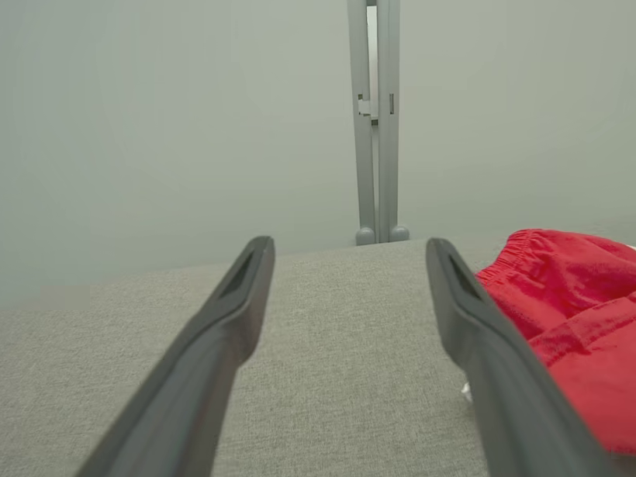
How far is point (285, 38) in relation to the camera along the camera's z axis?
0.620 m

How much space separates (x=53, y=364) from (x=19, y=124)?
511 mm

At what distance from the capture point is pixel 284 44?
0.624m

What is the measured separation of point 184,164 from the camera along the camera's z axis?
69.6 centimetres

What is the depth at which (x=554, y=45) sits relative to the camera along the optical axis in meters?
0.646

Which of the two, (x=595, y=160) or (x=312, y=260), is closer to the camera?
(x=312, y=260)

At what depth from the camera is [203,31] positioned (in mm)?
603

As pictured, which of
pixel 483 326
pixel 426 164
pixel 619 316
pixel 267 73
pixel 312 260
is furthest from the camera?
pixel 426 164

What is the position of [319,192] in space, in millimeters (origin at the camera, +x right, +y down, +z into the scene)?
(3, -91, 747)

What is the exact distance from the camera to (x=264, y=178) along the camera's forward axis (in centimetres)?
72.3

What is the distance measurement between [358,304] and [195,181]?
482mm

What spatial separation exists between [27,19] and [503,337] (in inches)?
30.42

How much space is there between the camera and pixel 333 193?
2.463 feet

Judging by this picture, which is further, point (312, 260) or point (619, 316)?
point (312, 260)

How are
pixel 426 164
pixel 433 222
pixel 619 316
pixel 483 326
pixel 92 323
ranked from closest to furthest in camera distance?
pixel 483 326 < pixel 619 316 < pixel 92 323 < pixel 426 164 < pixel 433 222

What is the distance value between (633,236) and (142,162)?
74.1cm

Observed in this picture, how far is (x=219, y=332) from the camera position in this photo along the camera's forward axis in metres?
0.075

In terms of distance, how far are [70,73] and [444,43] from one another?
617 millimetres

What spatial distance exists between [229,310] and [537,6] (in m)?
0.783

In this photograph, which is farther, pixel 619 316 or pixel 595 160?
pixel 595 160

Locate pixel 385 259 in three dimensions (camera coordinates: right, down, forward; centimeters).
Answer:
(7.5, 2.3, 42.5)

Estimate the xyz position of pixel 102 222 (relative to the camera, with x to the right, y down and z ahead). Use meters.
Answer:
(-0.403, -0.030, 0.728)

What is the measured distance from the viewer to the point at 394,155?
71.7 cm
